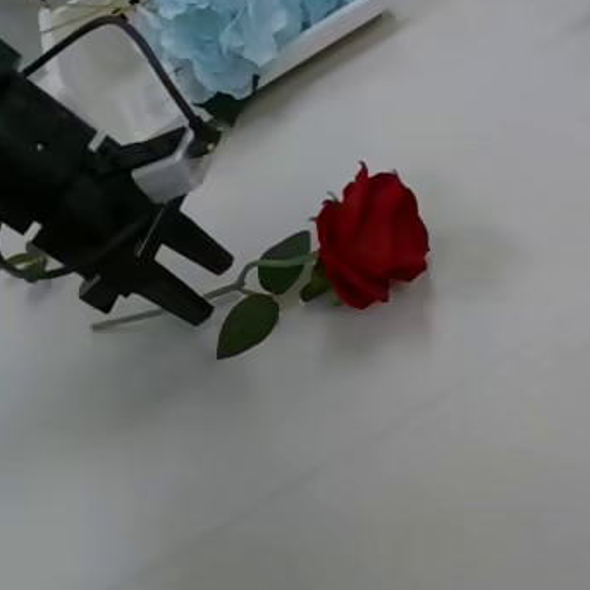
When the white box at (104,79) and the red rose are compared by camera distance, the farther is the white box.
Measured across, the red rose comes to 72 mm.
Measured point to point, the red rose at (377,233) and the white box at (104,79) are 579 mm apart.
